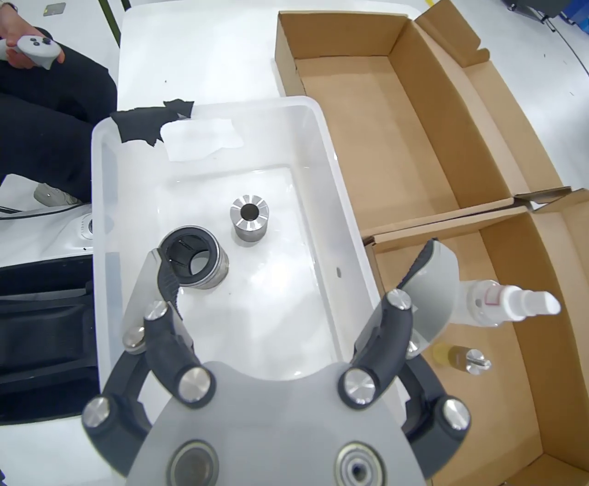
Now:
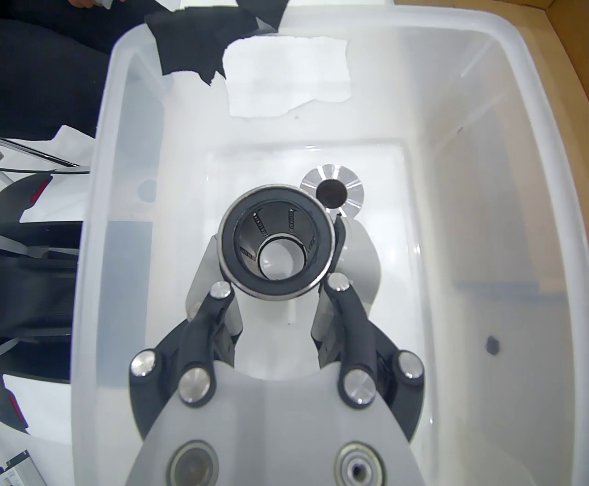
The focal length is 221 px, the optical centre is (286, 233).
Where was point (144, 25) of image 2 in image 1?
[110, 118]
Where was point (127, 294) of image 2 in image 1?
[117, 273]
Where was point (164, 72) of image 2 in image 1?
[122, 141]
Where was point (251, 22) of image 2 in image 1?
[174, 115]
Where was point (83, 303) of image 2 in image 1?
[96, 273]
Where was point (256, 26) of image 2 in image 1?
[178, 116]
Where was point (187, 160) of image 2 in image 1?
[140, 193]
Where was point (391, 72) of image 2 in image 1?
[263, 129]
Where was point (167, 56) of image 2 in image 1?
[124, 133]
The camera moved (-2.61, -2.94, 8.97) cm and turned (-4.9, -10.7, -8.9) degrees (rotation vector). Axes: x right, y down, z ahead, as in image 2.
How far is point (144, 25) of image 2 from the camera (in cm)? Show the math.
Same point in image 1: (110, 118)
Lens distortion: too large to triangulate
Estimated depth ≈ 9.6 cm
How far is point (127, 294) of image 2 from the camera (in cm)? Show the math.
Same point in image 1: (117, 273)
Lens distortion: small
Corrected for the turn = (117, 273) rotated by (4.9, 10.7, 8.9) degrees = (173, 230)
Parallax in y = 230 - 294 = -64 px
Pixels from centre = 230 - 233 = -3 px
Depth = (focal length * move down - pixels from centre * move ahead) / parallax = (221 * (-2.94) - (-3) * 8.97) / (-64) = (-649.74 - (-26.91)) / (-64) = -622.83 / (-64) = 9.7 cm
